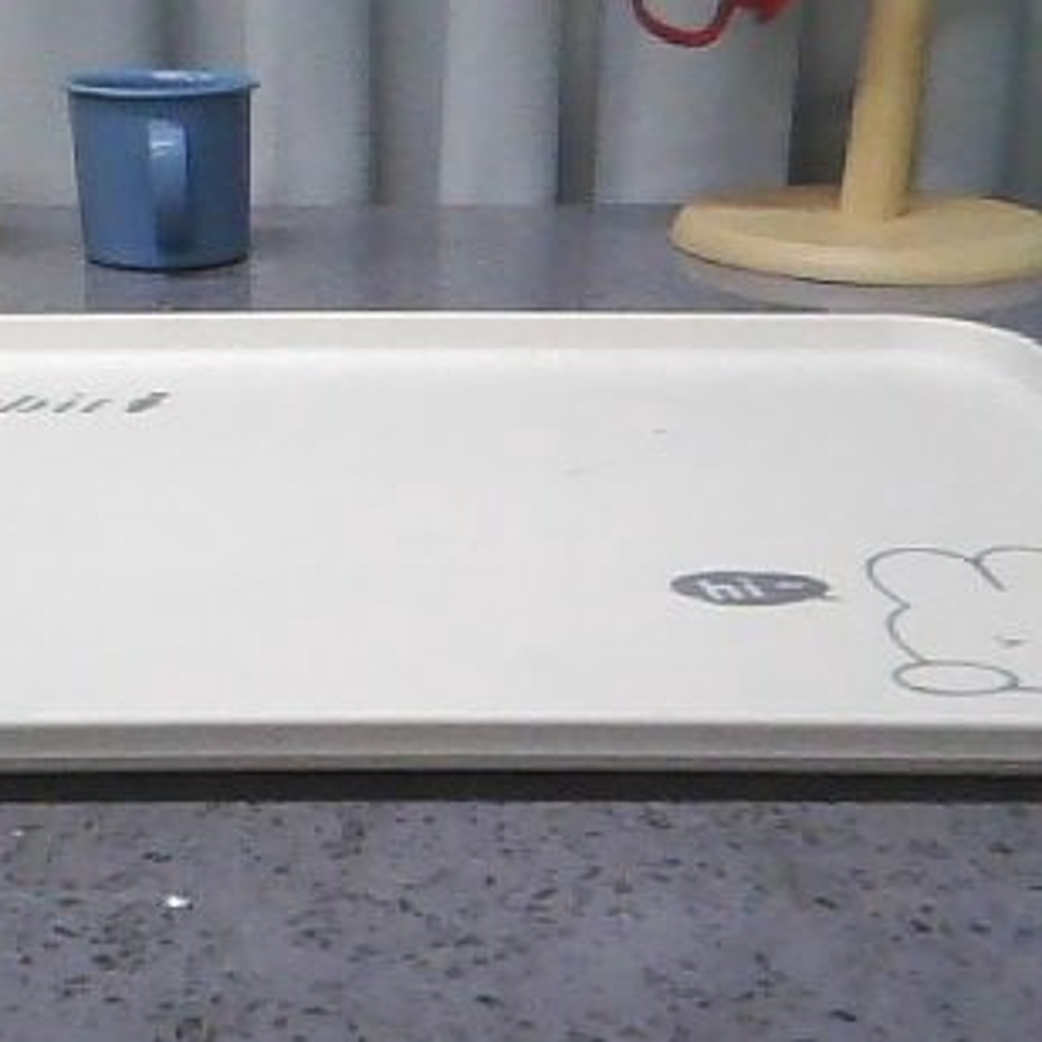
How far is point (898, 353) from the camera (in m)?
0.503
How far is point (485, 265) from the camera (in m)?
0.778
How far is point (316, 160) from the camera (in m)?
0.764
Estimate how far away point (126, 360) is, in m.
0.503
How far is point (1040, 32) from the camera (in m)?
0.789
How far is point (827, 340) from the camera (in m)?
0.503
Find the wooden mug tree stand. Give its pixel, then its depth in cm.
(877, 231), 66.3 cm
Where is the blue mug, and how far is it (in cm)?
(164, 153), 60.4 cm
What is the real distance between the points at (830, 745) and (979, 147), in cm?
60.5
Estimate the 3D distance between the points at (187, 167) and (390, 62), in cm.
23.5
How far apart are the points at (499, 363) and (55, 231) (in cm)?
34.5
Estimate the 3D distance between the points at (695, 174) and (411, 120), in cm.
14.4
